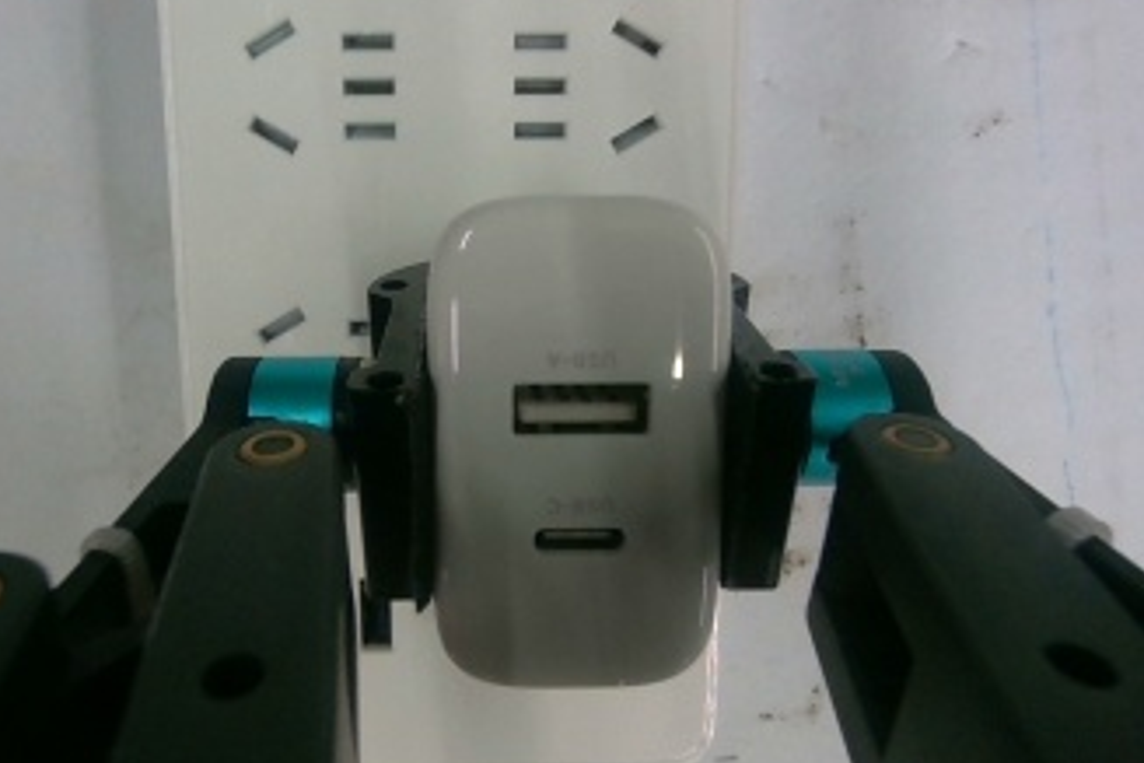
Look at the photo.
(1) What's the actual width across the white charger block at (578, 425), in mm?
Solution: Around 32 millimetres
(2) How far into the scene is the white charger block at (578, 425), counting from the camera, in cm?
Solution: Around 8.5 centimetres
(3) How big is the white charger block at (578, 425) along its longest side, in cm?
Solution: Around 5.8 centimetres
